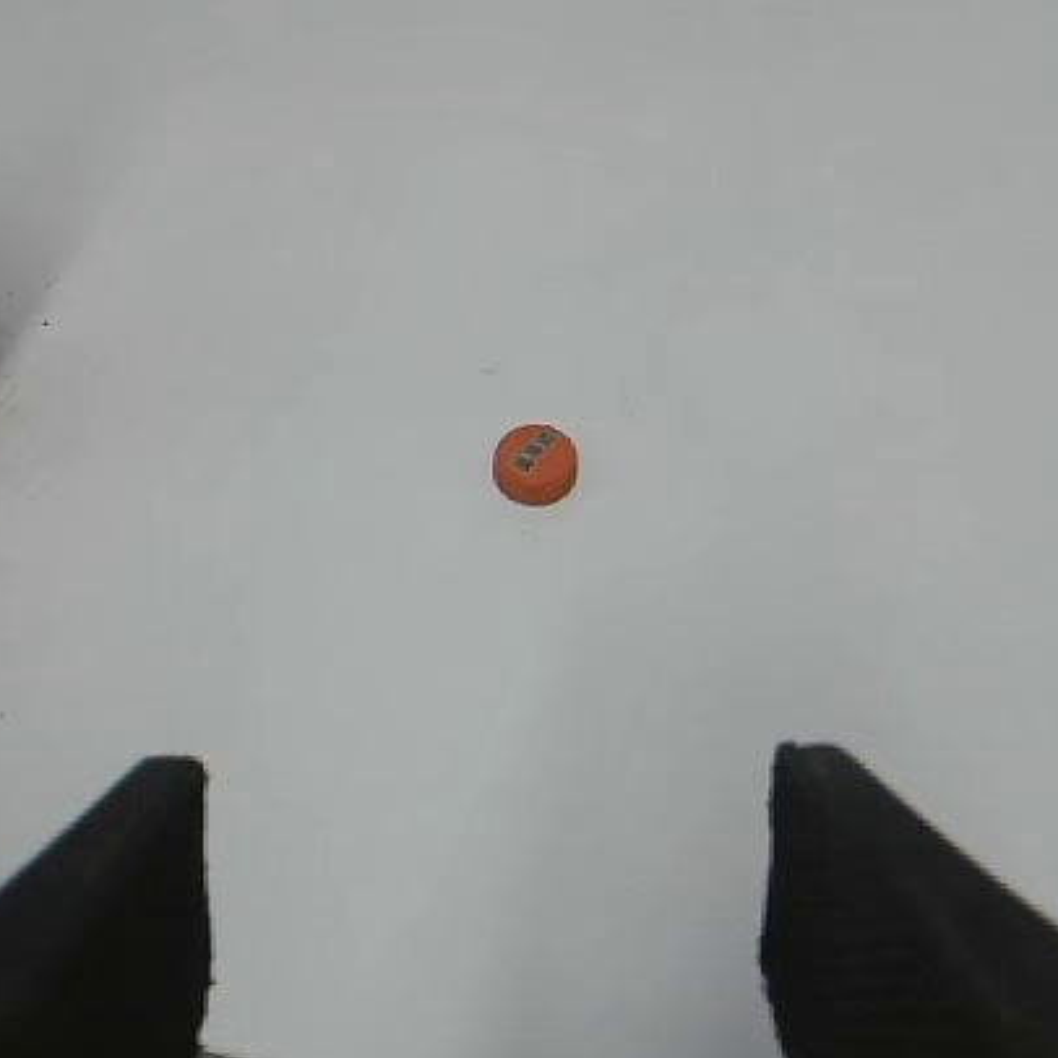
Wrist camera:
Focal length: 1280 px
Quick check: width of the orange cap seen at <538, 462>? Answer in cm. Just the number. 2.8
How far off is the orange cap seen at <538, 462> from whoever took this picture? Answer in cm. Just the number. 42.1
